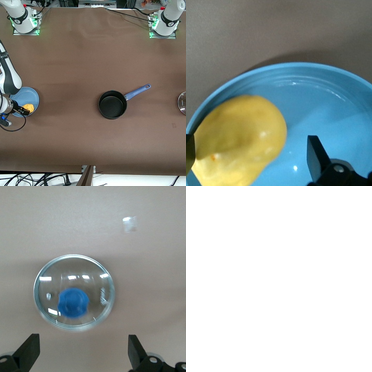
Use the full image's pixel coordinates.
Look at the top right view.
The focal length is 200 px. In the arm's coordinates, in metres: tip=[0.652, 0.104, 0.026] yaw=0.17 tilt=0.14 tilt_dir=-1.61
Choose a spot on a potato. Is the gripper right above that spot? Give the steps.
Potato: at (239, 142)
Where the gripper would land: (252, 141)
Offset right in the image ~ -0.007 m
Offset up in the image ~ 0.013 m
Image right, in the arm's axes = (cos(yaw), sin(yaw)) = (cos(0.17), sin(0.17)) = (0.986, 0.169)
Image up, in the arm's axes = (-sin(yaw), cos(yaw)) = (-0.169, 0.986)
Move = offset right * image right + offset up * image up = -0.007 * (0.986, 0.169) + 0.013 * (-0.169, 0.986) = (-0.009, 0.012) m
Target = tip + move = (0.652, 0.104) + (-0.009, 0.012) = (0.643, 0.116) m
Distance to move = sqrt((-0.009)**2 + 0.012**2) = 0.015 m
Lined up (within 0.02 m)? 0.015 < 0.02, so yes
